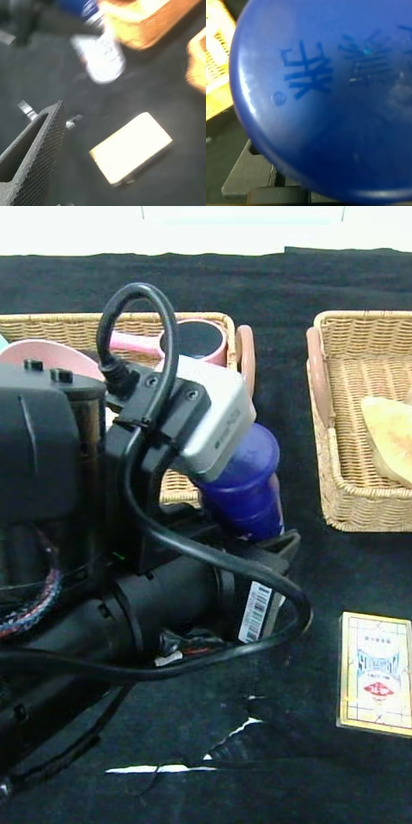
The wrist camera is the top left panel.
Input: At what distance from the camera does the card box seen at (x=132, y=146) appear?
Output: The depth is 32.5 centimetres.
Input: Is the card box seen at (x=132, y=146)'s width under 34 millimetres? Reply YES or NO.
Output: NO
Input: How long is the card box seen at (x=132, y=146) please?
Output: It's 10.6 centimetres long.
